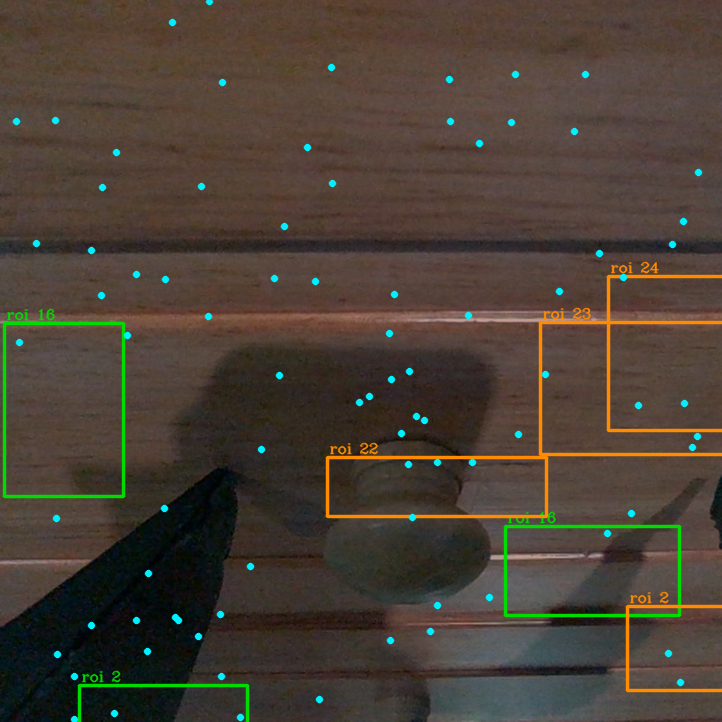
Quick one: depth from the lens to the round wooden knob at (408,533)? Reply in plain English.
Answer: In camera coordinates, the round wooden knob at (408,533) has a depth of 81 millimetres.
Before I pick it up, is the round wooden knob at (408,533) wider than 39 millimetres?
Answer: No
